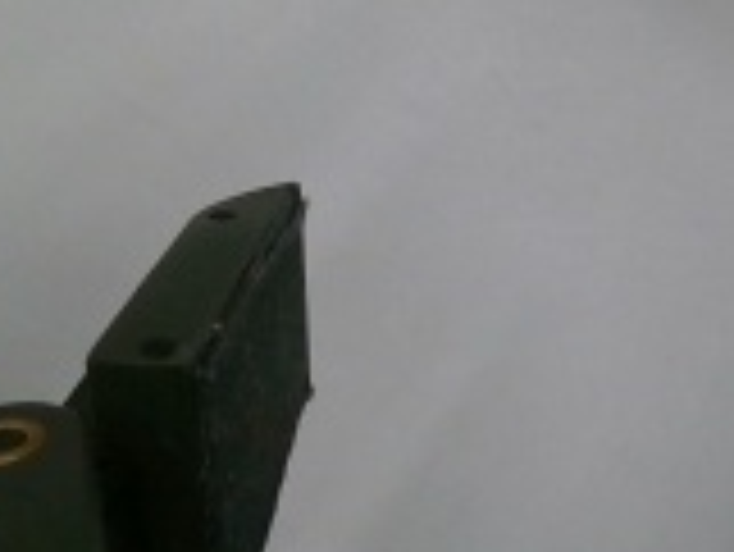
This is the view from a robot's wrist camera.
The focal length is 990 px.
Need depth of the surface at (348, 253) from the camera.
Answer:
About 19.6 centimeters
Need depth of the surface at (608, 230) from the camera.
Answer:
About 20.2 centimeters
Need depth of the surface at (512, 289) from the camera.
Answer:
About 19.5 centimeters
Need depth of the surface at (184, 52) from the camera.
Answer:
About 21.3 centimeters
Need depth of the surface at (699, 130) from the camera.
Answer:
About 21.5 centimeters
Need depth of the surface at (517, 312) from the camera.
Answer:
About 19.3 centimeters
